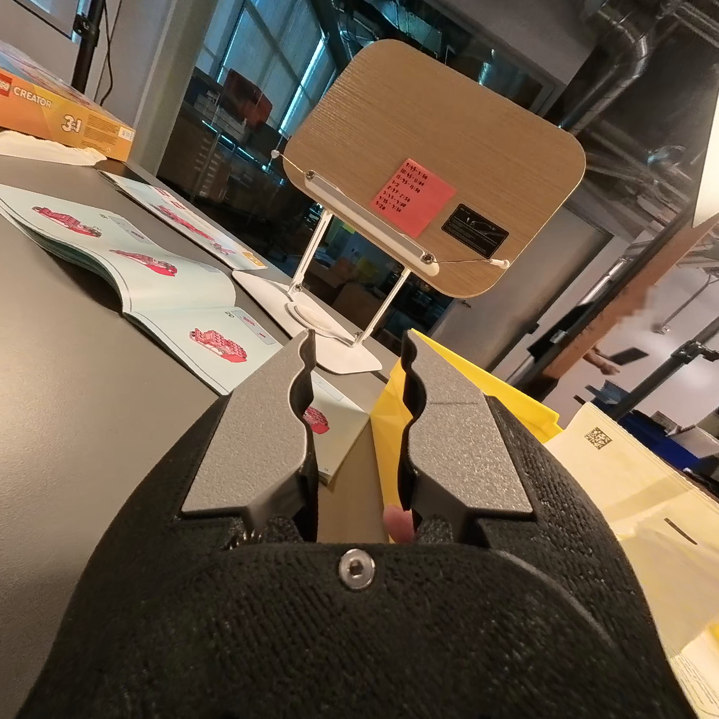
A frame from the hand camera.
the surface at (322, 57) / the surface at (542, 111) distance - 3929 mm
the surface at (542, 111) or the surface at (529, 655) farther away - the surface at (542, 111)
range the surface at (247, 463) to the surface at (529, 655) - 61 mm
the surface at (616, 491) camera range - 191 mm
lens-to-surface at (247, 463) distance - 73 mm
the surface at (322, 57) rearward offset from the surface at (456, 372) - 4473 mm
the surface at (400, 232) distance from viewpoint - 380 mm
